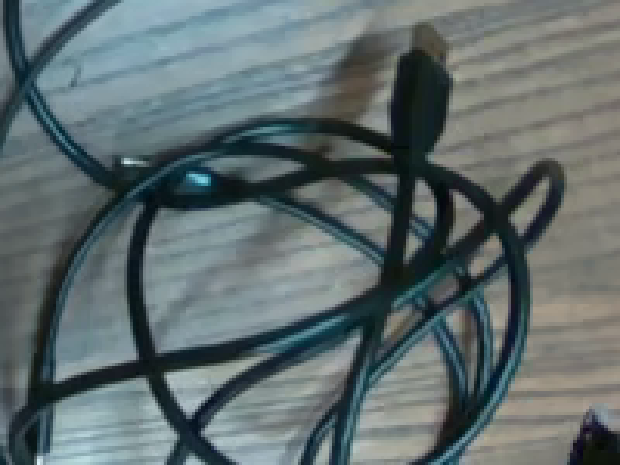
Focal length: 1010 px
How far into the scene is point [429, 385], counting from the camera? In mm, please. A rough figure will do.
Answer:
360mm
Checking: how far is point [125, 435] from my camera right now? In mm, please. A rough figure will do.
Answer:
333mm
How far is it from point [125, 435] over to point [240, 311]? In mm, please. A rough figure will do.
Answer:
55mm
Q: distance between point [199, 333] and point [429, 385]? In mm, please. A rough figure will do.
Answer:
80mm
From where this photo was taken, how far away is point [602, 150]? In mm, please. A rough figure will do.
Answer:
360mm
